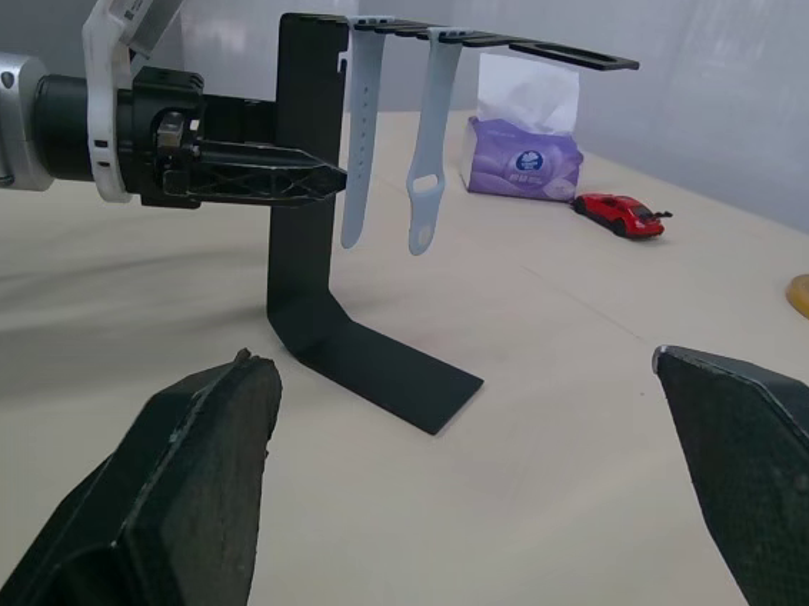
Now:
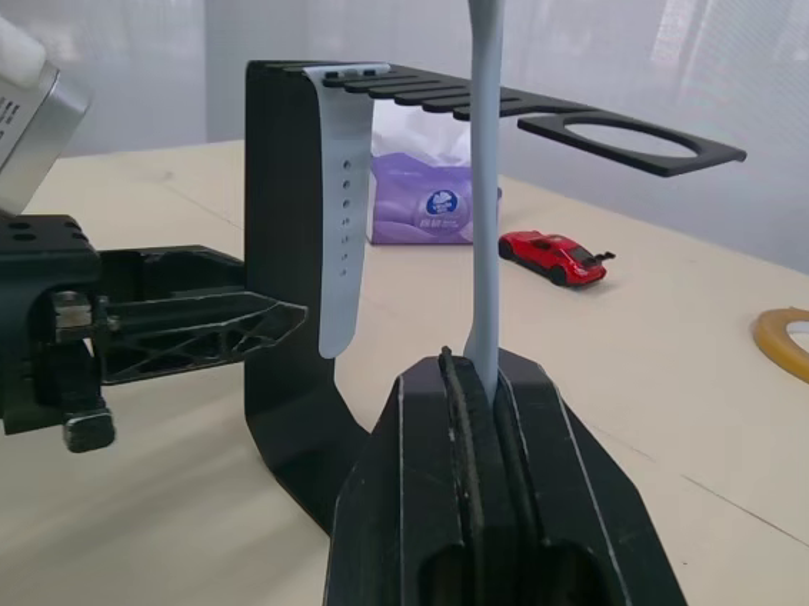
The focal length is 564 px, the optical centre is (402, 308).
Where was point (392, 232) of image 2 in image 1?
[485, 182]
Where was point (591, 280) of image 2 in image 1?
[648, 234]
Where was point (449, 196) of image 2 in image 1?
[536, 156]
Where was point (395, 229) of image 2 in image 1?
[488, 180]
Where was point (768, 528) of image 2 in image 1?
hidden
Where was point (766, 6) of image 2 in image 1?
out of view
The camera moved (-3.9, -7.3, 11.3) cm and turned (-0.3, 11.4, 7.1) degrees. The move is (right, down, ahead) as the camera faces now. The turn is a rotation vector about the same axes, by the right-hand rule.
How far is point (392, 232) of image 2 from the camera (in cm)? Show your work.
Same point in image 1: (485, 182)
Lens distortion: small
With the camera's turn undone = (485, 182) rotated by (0.3, -11.4, -7.1) degrees = (356, 177)
Parallax in y = 177 − 232 = -55 px
Pixels from centre = 177 − 308 = -131 px
Depth = (focal length × move down − pixels from centre × move ahead) / parallax = (564 × (-7.3) − (-131) × 11.3) / (-55) = (-4117.2 − (-1480.3)) / (-55) = -2636.9 / (-55) = 47.9 cm
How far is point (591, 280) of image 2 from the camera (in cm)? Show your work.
Same point in image 1: (648, 234)
Lens distortion: small
With the camera's turn undone = (648, 234) rotated by (0.3, -11.4, -7.1) degrees = (514, 214)
Parallax in x = 514 − 591 = -77 px
Pixels from centre = 514 − 402 = 112 px
Depth = (focal length × move right − pixels from centre × move ahead) / parallax = (564 × (-3.9) − 112 × 11.3) / (-77) = (-2199.6 − 1265.6) / (-77) = -3465.2 / (-77) = 45.0 cm
